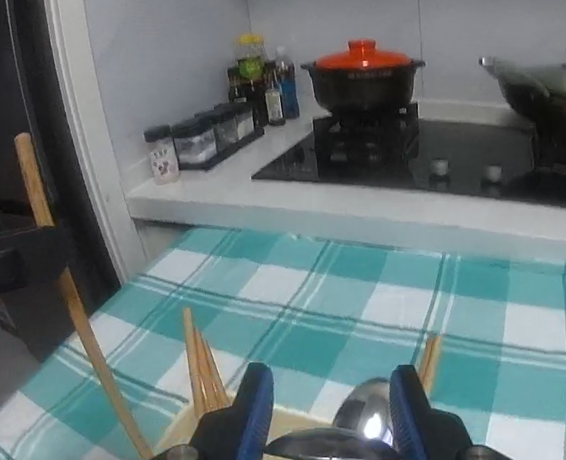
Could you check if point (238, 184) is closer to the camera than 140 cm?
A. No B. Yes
B
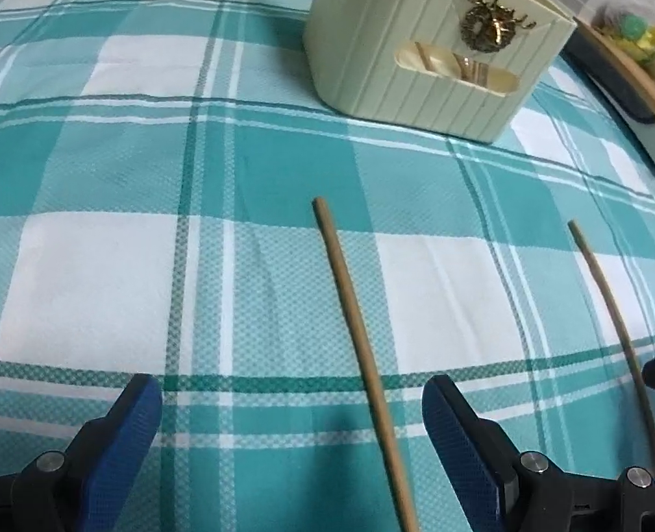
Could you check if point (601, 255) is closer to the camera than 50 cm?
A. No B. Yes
B
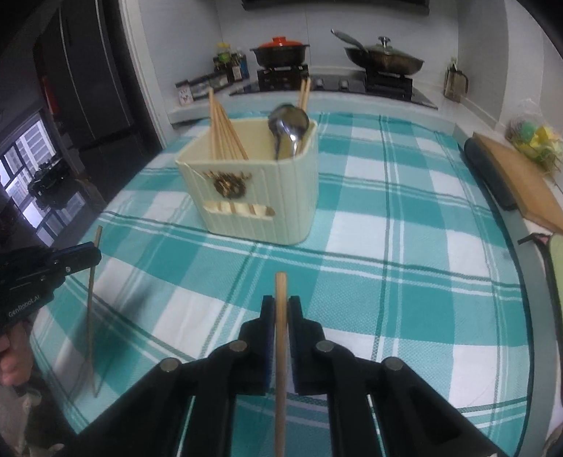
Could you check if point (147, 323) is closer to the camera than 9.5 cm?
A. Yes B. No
B
